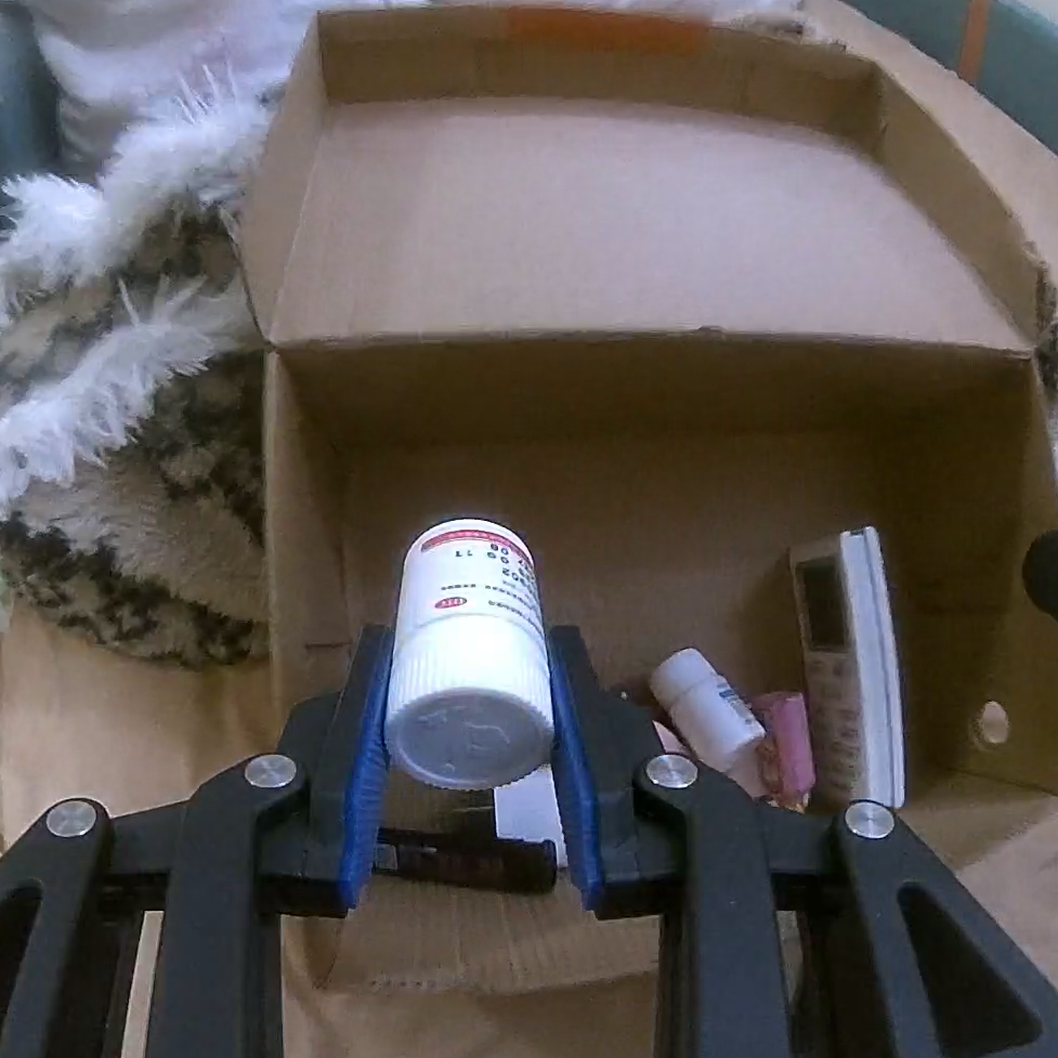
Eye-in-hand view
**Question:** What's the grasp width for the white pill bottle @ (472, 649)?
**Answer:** 2.5 centimeters

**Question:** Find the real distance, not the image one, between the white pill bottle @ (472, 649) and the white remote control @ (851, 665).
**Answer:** 20.5 centimeters

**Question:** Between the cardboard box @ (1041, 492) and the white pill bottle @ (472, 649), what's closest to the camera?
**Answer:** the white pill bottle

